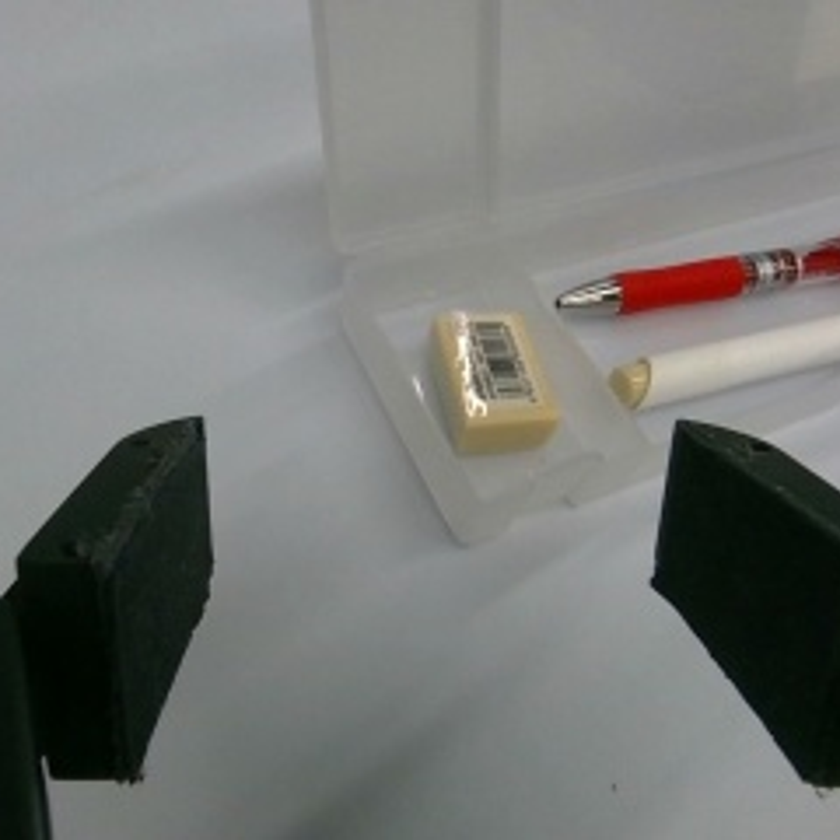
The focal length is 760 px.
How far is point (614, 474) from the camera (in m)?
0.169
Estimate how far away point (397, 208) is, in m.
0.185
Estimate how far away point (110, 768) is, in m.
0.072
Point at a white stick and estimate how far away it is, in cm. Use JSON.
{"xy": [684, 376], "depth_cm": 18.4}
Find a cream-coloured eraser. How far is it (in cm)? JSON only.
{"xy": [502, 411], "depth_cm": 16.9}
